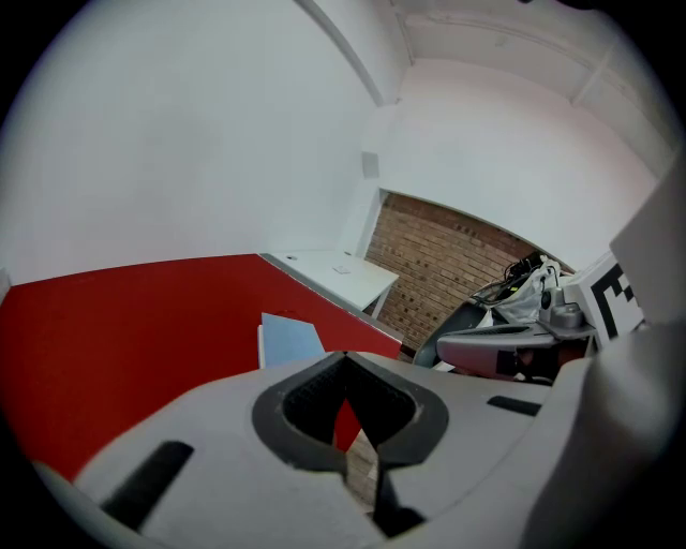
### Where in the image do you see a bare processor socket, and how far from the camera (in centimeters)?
not in the image

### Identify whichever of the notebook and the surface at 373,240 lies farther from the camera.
the surface at 373,240

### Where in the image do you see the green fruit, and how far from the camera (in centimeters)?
not visible

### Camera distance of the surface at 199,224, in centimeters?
49.7 centimeters

